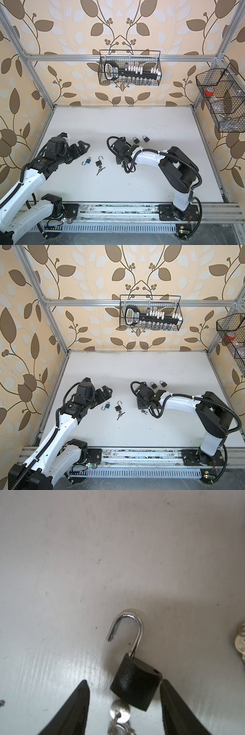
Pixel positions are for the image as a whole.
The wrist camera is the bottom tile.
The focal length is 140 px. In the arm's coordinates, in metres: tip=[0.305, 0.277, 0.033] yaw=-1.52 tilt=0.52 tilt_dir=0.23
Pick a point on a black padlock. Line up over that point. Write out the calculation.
Black padlock: pixel (135, 685)
Going straight down, the gripper lands at: (124, 680)
Error right in the picture ≈ 0.009 m
Error up in the picture ≈ -0.002 m
Picture right, in the arm's axes = (cos(yaw), sin(yaw)) = (cos(-1.52), sin(-1.52)) = (0.051, -0.999)
Picture up, in the arm's axes = (-sin(yaw), cos(yaw)) = (0.999, 0.051)
Move = error right · picture right + error up · picture up = 0.009 · (0.051, -0.999) + (-0.002) · (0.999, 0.051) = (-0.002, -0.009) m
New position = tip + move = (0.305, 0.277) + (-0.002, -0.009) = (0.303, 0.268) m
Distance to move = √((-0.002)² + (-0.009)²) = 0.009 m
Lined up to begin with (within 0.02 m)? 0.009 < 0.02, so yes
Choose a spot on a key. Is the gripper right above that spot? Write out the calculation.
Key: pixel (120, 711)
Going straight down, the gripper lands at: (124, 680)
Error right in the picture ≈ -0.004 m
Error up in the picture ≈ -0.028 m
Picture right, in the arm's axes = (cos(yaw), sin(yaw)) = (cos(-1.52), sin(-1.52)) = (0.051, -0.999)
Picture up, in the arm's axes = (-sin(yaw), cos(yaw)) = (0.999, 0.051)
Move = error right · picture right + error up · picture up = -0.004 · (0.051, -0.999) + (-0.028) · (0.999, 0.051) = (-0.028, 0.003) m
New position = tip + move = (0.305, 0.277) + (-0.028, 0.003) = (0.277, 0.280) m
Distance to move = √((-0.028)² + 0.003²) = 0.028 m
Lined up (within 0.02 m)? 0.028 ≥ 0.02, so no
